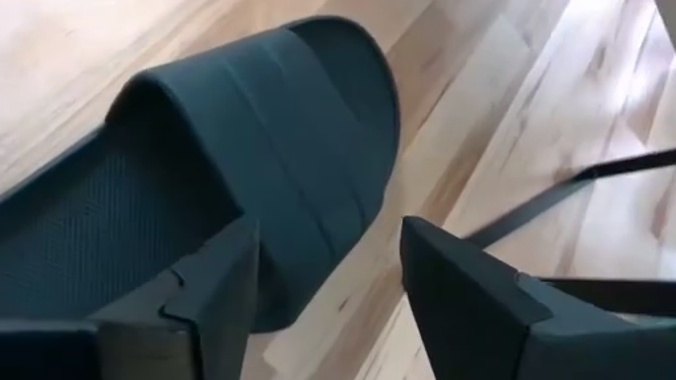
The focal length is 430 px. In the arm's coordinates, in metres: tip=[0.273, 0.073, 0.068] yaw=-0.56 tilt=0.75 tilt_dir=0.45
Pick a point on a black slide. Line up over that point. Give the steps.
Black slide: at (203, 180)
Spot straight below the gripper: (292, 246)
Offset right in the picture ~ -0.027 m
Offset up in the picture ~ 0.019 m
Picture right, in the arm's axes = (cos(yaw), sin(yaw)) = (cos(-0.56), sin(-0.56)) = (0.847, -0.531)
Picture up, in the arm's axes = (-sin(yaw), cos(yaw)) = (0.531, 0.847)
Move = offset right * picture right + offset up * picture up = -0.027 * (0.847, -0.531) + 0.019 * (0.531, 0.847) = (-0.013, 0.030) m
Target = tip + move = (0.273, 0.073) + (-0.013, 0.030) = (0.260, 0.103) m
Length of the move = sqrt((-0.013)**2 + 0.030**2) = 0.033 m
Lined up before moving (within 0.02 m)? 0.033 >= 0.02, so no
